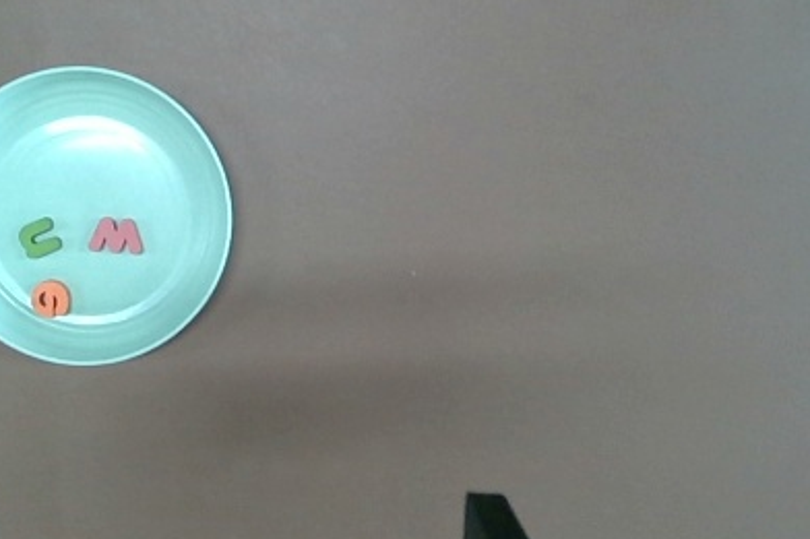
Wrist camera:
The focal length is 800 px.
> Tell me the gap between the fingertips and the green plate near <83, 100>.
approx. 41.6 centimeters
